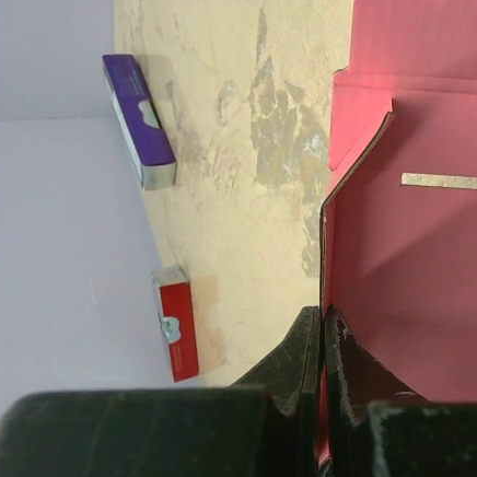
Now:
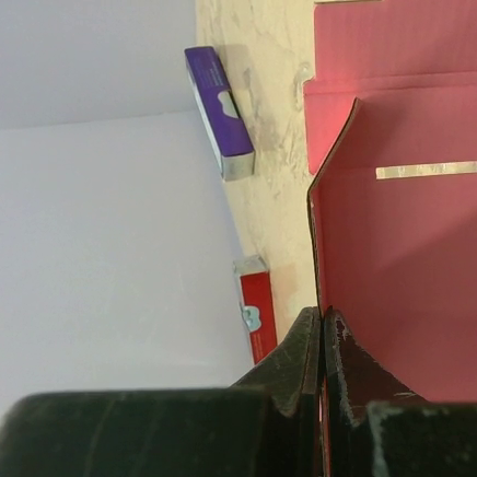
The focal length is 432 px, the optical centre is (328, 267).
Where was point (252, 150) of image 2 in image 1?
[173, 160]
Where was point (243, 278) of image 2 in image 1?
[162, 288]
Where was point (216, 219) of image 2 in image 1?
[132, 229]
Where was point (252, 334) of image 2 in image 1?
[171, 345]
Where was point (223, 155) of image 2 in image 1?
[144, 164]
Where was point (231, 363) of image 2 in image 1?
[149, 376]
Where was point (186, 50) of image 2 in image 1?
[104, 56]
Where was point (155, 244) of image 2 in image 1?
[65, 254]
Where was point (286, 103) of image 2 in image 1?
[209, 117]
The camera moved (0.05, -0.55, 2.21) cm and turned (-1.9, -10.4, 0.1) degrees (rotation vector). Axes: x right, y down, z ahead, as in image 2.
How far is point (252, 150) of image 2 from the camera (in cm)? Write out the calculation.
Same point in image 1: (173, 160)
Lens distortion: small
Without the rotation = (173, 160) rotated by (1.9, 10.4, -0.1) degrees = (256, 150)
Disparity in x = 256 - 252 = 4 px, too small to triangulate
Estimated depth: about 51.2 cm
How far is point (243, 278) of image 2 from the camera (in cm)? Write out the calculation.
Same point in image 1: (162, 288)
Lens distortion: small
Without the rotation = (162, 288) rotated by (1.9, 10.4, -0.1) degrees = (247, 273)
Disparity in y = 273 - 278 = -5 px, too small to triangulate
Estimated depth: about 59.6 cm
